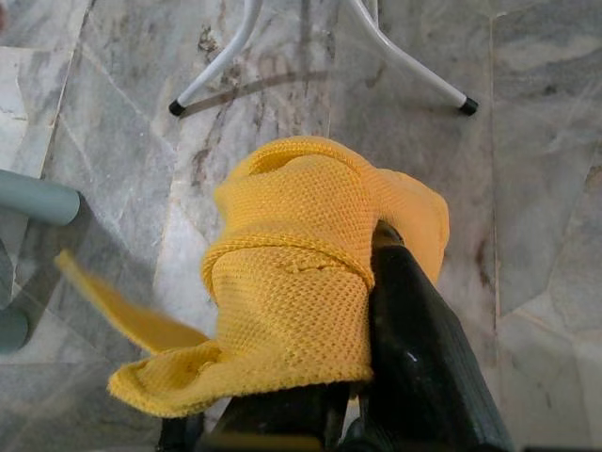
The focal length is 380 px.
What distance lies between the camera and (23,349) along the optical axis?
789 mm

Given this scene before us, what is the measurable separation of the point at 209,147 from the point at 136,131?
0.184m

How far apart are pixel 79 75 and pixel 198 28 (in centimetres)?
31.4

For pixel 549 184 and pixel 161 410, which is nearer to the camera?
pixel 161 410

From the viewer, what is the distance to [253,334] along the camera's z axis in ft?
0.187

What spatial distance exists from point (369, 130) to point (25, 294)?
81.6 cm

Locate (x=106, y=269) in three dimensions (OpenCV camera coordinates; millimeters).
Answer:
(-411, 102, 797)

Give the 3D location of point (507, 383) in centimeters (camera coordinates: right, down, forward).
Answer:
(35.8, 28.1, 65.0)

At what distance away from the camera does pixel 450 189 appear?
0.735 meters

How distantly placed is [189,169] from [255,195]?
791 millimetres

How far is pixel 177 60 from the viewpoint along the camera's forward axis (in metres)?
0.886

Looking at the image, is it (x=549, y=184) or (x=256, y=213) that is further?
(x=549, y=184)

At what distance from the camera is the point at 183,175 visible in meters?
0.818

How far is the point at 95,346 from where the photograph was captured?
766mm

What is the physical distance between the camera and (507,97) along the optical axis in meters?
0.761

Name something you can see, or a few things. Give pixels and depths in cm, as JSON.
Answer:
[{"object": "yellow knitted garment", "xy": [301, 274], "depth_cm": 5.8}]

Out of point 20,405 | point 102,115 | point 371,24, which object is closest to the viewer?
point 371,24

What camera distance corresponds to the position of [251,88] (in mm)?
841
